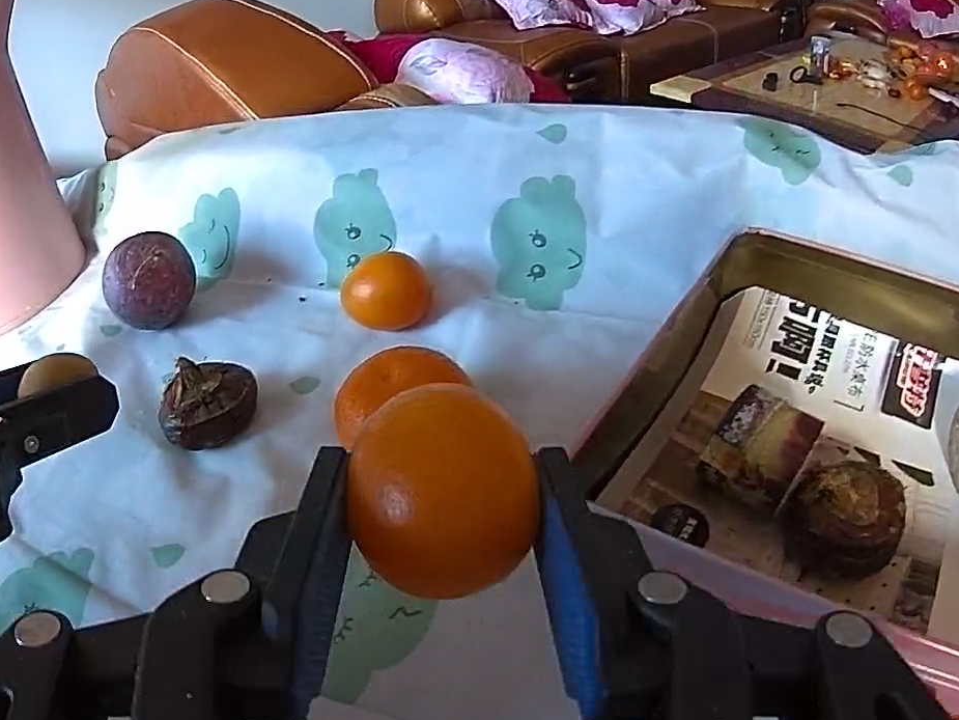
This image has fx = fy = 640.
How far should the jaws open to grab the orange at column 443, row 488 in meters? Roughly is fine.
0.03 m

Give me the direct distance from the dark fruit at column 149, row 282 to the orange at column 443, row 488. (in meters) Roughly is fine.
0.24 m

